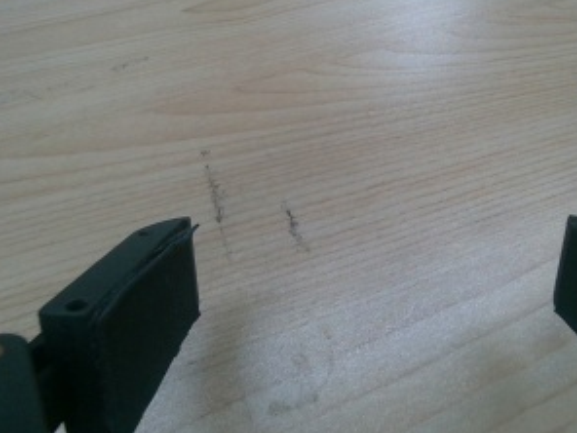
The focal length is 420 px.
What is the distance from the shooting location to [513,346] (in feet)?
0.357

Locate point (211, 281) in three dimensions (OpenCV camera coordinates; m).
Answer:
(-0.022, 0.019, 0.125)

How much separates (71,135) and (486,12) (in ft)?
0.580

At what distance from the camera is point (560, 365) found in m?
0.105

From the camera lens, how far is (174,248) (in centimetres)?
8.2

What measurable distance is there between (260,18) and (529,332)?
0.160m

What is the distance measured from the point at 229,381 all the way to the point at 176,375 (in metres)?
0.014

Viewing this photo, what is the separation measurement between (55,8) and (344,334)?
0.188 metres

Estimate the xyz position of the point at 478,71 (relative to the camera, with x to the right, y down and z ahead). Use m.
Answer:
(0.076, -0.058, 0.161)

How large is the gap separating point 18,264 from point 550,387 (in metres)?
0.153

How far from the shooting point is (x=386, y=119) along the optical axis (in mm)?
151

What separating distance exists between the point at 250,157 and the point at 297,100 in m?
0.031

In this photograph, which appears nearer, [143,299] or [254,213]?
[143,299]

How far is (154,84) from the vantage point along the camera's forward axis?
0.167 meters

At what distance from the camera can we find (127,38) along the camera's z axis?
18.2 centimetres

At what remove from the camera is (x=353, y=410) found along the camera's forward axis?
105 mm

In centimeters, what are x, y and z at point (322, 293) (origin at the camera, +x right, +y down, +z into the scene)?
(1.0, 2.2, 12.1)

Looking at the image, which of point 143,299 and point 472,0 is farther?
point 472,0

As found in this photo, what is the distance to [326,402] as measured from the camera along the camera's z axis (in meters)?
0.106

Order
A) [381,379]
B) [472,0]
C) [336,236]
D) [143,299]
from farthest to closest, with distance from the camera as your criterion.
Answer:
1. [472,0]
2. [336,236]
3. [381,379]
4. [143,299]

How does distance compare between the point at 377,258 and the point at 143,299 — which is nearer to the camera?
the point at 143,299

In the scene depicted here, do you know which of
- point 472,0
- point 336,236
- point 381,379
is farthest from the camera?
point 472,0

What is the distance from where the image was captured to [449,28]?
0.174m
